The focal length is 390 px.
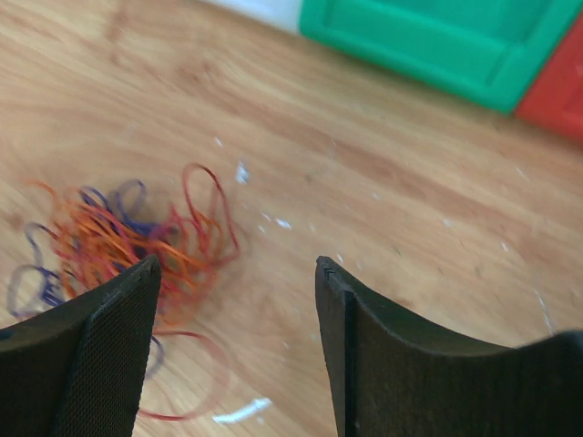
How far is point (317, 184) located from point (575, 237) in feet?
0.430

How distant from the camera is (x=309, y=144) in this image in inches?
9.48

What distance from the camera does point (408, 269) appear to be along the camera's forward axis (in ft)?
0.706

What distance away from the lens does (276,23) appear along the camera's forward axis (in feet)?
0.755

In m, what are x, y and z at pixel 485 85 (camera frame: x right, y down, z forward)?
(0.092, -0.064, 0.195)

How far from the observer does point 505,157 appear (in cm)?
22.0

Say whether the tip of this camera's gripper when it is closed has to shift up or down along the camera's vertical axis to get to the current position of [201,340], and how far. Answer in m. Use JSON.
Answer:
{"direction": "down", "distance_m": 0.052}

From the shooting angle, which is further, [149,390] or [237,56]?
[237,56]

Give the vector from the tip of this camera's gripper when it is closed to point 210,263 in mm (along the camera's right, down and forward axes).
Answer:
(-29, 9, 86)

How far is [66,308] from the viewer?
0.298 feet

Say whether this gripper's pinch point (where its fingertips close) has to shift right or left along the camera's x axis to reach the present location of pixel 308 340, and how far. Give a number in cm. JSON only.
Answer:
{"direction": "right", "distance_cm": 2.9}

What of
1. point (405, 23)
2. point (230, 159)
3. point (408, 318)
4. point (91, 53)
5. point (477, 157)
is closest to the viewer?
point (408, 318)

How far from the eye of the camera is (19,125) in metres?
0.286

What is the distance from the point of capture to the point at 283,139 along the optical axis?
0.801ft

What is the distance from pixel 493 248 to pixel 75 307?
0.645 ft

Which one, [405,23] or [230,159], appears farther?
[230,159]

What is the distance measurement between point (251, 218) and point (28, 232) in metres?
0.166

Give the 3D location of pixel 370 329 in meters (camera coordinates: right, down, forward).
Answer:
(0.016, 0.023, 0.084)

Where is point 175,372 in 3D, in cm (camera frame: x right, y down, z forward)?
(-6.8, 9.0, 22.3)

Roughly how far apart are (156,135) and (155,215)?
57 millimetres

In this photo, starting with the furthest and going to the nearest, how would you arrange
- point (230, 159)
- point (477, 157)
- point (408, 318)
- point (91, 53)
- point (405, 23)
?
1. point (91, 53)
2. point (230, 159)
3. point (477, 157)
4. point (405, 23)
5. point (408, 318)

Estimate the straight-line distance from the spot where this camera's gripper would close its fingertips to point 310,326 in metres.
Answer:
0.086

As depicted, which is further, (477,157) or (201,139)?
(201,139)

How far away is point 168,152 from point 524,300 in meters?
0.221

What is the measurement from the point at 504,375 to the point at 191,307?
20.5 centimetres

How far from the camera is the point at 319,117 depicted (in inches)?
9.59

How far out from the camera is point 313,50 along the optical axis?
0.836ft
